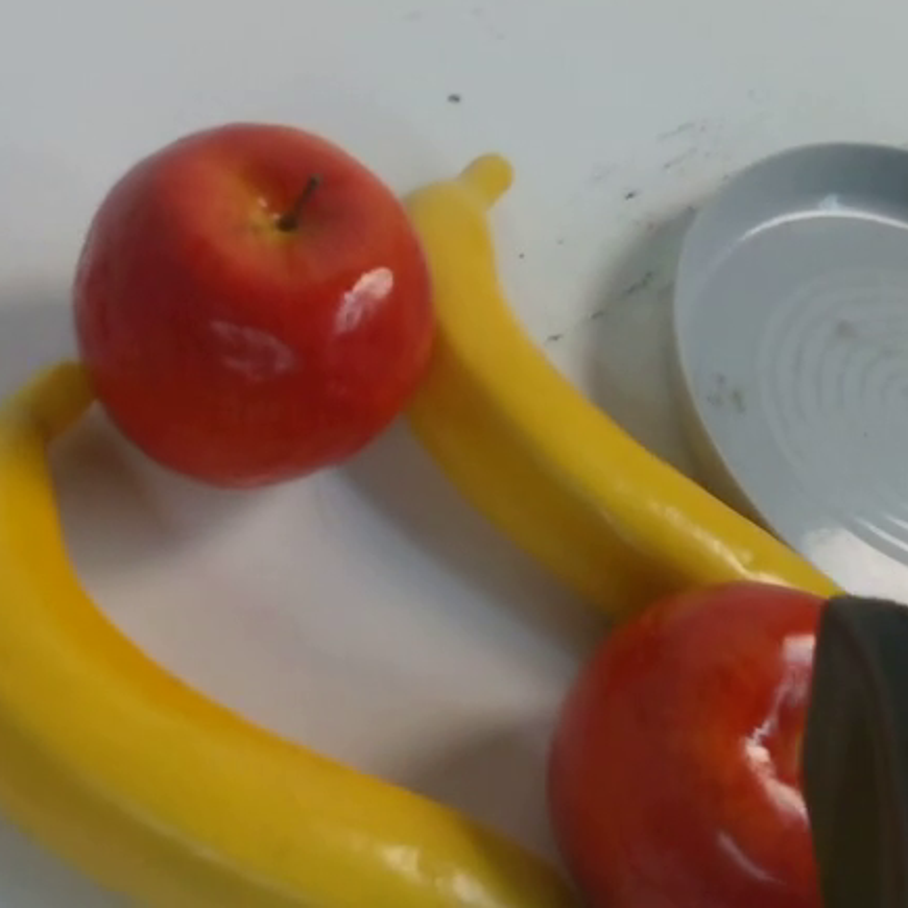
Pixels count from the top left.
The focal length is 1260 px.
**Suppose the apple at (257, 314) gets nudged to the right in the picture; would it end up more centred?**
yes

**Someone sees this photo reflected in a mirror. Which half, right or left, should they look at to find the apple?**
right

